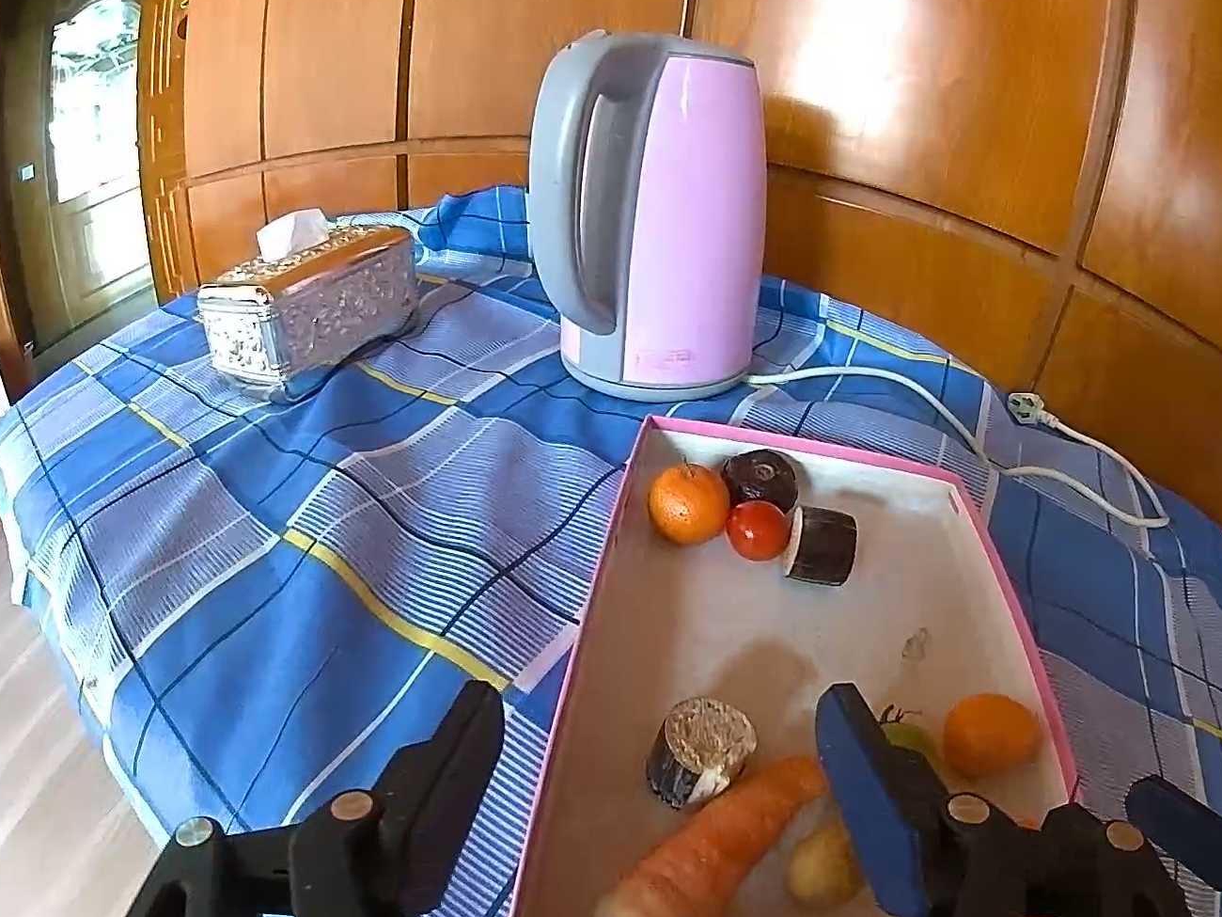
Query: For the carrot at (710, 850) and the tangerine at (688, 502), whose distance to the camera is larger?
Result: My answer is the tangerine.
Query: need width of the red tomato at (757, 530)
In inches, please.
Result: Approximately 1.1 inches.
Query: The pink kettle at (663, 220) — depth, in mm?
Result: Maybe 301 millimetres.
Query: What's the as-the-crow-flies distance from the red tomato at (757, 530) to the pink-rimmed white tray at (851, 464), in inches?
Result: It's about 3.6 inches.
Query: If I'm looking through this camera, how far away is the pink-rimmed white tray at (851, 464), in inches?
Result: The camera is 12.1 inches from the pink-rimmed white tray at (851, 464).
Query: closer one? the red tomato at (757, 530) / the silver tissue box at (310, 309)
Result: The nearer one is the red tomato.
